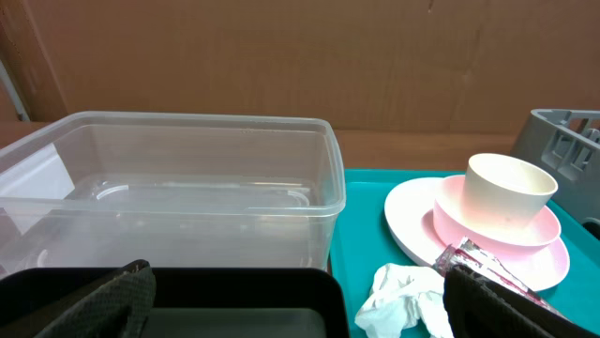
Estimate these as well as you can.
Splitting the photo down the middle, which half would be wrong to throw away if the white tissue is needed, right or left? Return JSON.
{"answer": "right"}

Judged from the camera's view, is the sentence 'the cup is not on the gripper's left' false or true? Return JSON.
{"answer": "true"}

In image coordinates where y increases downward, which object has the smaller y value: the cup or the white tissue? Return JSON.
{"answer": "the cup"}

